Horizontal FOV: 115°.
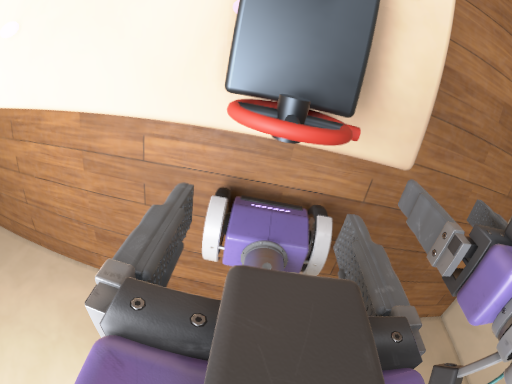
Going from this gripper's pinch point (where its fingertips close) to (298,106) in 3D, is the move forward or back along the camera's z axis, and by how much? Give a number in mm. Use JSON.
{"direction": "forward", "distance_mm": 104}

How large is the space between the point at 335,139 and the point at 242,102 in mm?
115

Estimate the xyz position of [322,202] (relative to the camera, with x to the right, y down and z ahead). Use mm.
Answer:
(351, 55, 1319)

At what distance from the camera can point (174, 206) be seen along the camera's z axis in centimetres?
12.5

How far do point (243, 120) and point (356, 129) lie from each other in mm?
137

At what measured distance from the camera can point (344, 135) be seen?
239mm

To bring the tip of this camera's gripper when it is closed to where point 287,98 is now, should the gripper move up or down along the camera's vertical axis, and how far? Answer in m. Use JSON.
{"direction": "up", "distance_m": 0.116}

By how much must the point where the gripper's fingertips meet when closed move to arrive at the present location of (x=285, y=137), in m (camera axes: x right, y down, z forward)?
(0.019, -0.065, 0.068)

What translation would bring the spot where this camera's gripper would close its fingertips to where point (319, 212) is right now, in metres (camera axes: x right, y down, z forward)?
(0.279, 0.076, 0.971)

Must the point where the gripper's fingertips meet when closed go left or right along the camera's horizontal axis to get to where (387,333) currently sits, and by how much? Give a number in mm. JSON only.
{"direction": "right", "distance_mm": 34}

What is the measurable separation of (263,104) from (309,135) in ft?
0.42

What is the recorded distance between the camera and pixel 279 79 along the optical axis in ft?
0.99

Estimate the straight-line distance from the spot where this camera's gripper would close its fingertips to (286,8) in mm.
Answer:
263

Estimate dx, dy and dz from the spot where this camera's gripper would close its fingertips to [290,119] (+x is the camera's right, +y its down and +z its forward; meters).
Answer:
(0.026, -0.088, 0.087)

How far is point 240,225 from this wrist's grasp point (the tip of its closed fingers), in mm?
896

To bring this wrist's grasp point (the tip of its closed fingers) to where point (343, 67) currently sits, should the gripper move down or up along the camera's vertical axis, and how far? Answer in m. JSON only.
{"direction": "up", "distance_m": 0.175}

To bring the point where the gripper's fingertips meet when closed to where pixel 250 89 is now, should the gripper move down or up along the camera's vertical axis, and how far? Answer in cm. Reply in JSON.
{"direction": "up", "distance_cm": 14.7}

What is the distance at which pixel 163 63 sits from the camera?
1.236 feet

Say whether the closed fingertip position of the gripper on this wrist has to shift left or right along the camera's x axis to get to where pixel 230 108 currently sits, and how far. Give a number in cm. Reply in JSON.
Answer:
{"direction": "left", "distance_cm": 3.4}

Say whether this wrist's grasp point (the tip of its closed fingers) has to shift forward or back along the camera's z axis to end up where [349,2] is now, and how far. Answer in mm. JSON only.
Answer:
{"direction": "forward", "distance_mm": 87}
